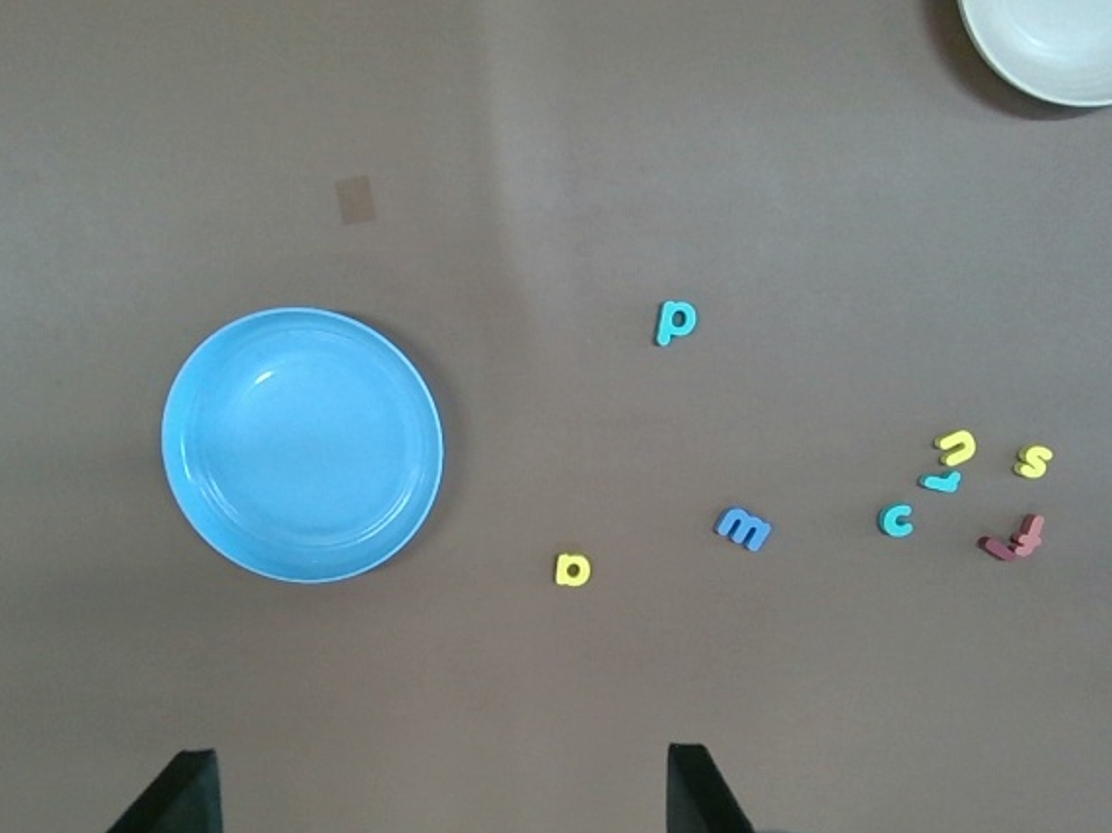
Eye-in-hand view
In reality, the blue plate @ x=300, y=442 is 19.7 cm wide.
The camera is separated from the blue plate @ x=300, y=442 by 55.1 cm.
